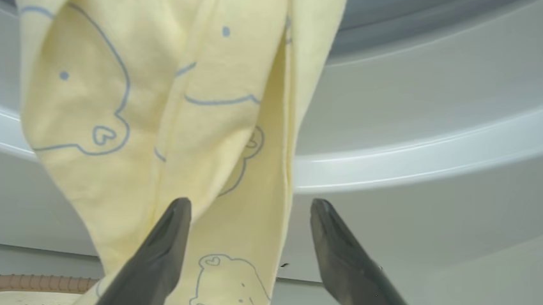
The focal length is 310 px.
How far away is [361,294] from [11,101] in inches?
7.45

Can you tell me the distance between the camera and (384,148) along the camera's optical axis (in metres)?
0.183

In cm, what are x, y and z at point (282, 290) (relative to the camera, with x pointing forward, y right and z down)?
(41.1, 1.5, 18.3)

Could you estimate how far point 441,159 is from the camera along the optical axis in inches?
6.95

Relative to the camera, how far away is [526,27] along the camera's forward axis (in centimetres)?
12.5

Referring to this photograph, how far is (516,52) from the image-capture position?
0.134 metres

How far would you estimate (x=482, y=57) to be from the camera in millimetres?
137

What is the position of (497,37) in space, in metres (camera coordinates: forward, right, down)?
(0.130, 0.090, -0.046)

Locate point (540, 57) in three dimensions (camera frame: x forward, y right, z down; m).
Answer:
(0.135, 0.112, -0.040)

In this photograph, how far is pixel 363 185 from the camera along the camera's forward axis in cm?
19.1

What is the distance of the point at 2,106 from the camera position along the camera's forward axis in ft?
0.519

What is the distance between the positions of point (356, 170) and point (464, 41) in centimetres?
8.5

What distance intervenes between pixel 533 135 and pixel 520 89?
0.027 metres

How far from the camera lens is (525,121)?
6.19 inches

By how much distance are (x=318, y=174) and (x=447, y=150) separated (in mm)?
70

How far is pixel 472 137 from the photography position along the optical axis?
168mm
